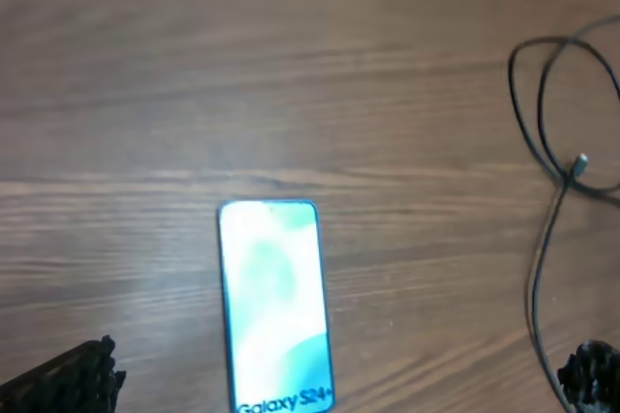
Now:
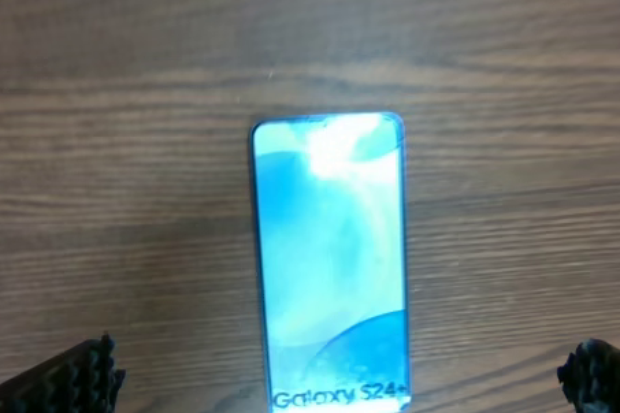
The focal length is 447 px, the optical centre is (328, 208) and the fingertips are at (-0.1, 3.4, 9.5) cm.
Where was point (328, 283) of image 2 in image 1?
[275, 315]
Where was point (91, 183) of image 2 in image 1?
[97, 248]
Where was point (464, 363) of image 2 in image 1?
[367, 372]
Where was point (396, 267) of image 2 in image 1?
[319, 303]
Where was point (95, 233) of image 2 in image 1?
[98, 286]
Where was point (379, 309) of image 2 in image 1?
[310, 333]
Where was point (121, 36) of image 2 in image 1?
[130, 146]
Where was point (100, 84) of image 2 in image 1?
[114, 177]
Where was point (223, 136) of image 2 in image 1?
[199, 214]
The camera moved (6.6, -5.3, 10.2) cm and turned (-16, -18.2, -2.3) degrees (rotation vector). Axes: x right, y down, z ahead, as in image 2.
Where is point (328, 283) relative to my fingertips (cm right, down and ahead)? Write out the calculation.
Match in image 1: (275, 315)
Lens distortion: small
Without the rotation = (275, 315) rotated by (16, 18.2, 2.3) degrees = (417, 188)
Disparity in y = 188 − 283 = -95 px
Pixels from centre = 188 − 208 = -20 px
Depth = (focal length × move down − pixels from centre × move ahead) ÷ disparity = (447 × (-5.3) − (-20) × 10.2) ÷ (-95) = (-2369.1 − (-204)) ÷ (-95) = -2165.1 ÷ (-95) = 22.8 cm
Right of the camera = (x − centre x) × depth ÷ focal length = (328 − 328) × 22.8 ÷ 447 = 0.0 cm
Down from the camera = (y − centre y) × depth ÷ focal length = (283 − 208) × 22.8 ÷ 447 = 3.8 cm
From the fingertips = (right, down, depth) − fingertips = (0.0, 3.8, 22.8) − (-0.1, 3.4, 9.5) = (0.1, 0.4, 13.3) cm
Would the fingertips close on that exact spot? no
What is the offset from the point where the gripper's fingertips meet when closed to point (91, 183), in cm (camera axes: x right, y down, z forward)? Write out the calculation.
Match in image 1: (97, 248)
Lens distortion: small
Without the rotation = (97, 248) rotated by (16, 18.2, 2.3) degrees = (256, 117)
Disparity in x = 256 − 91 = 165 px
Pixels from centre = 256 − 328 = -72 px
Depth = (focal length × move right − pixels from centre × move ahead) ÷ disparity = (447 × 6.6 − (-72) × 10.2) ÷ 165 = (2950.2 − (-734.4)) ÷ 165 = 3684.6 ÷ 165 = 22.3 cm
Right of the camera = (x − centre x) × depth ÷ focal length = (91 − 328) × 22.3 ÷ 447 = -11.8 cm
Down from the camera = (y − centre y) × depth ÷ focal length = (183 − 208) × 22.3 ÷ 447 = -1.2 cm
From the fingertips = (right, down, depth) − fingertips = (-11.8, -1.2, 22.3) − (-0.1, 3.4, 9.5) = (-11.7, -4.6, 12.8) cm
Would the fingertips close on that exact spot? no
